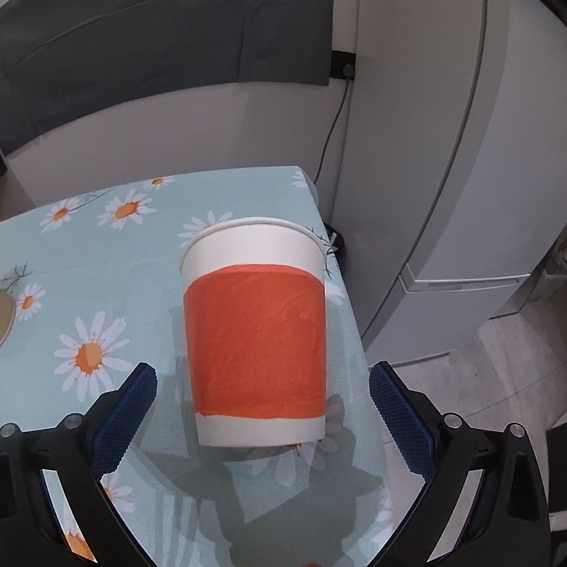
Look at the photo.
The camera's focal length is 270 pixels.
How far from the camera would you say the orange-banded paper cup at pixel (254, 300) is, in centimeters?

9.2 centimeters

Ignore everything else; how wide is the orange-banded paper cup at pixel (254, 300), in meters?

0.055 meters

